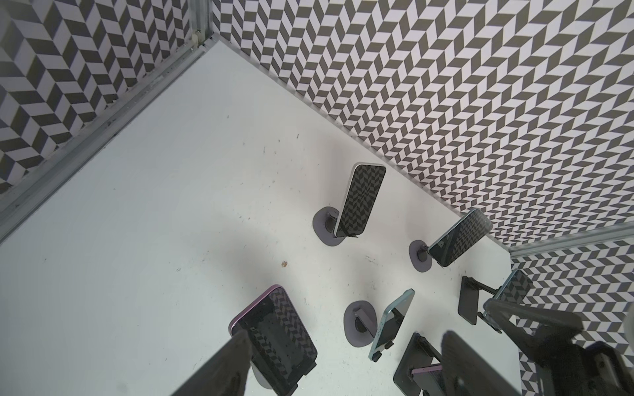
The nearer to the camera, of the spot at (233, 357) and the spot at (497, 150), is the spot at (233, 357).
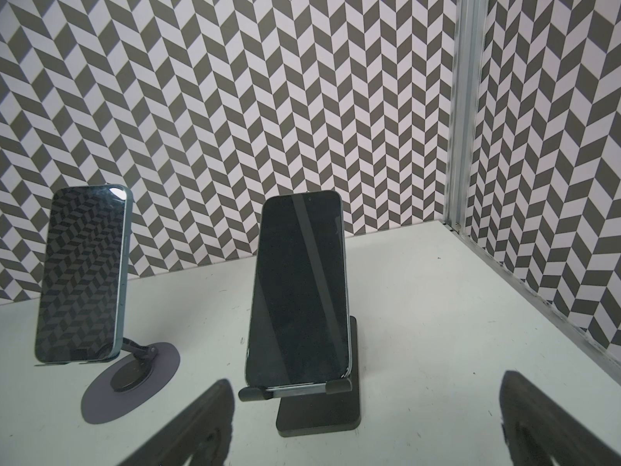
The nearer to the camera, of the spot at (207, 321) and the spot at (355, 228), is the spot at (207, 321).
